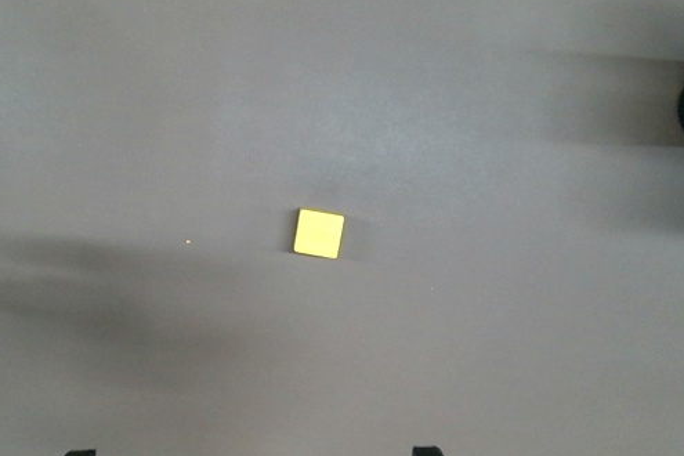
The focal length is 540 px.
In this image, is the yellow block narrower than 1 inch?
Options: No | Yes
No
The yellow block — depth?
Options: 23.7 inches | 16.7 inches | 33.7 inches
23.7 inches
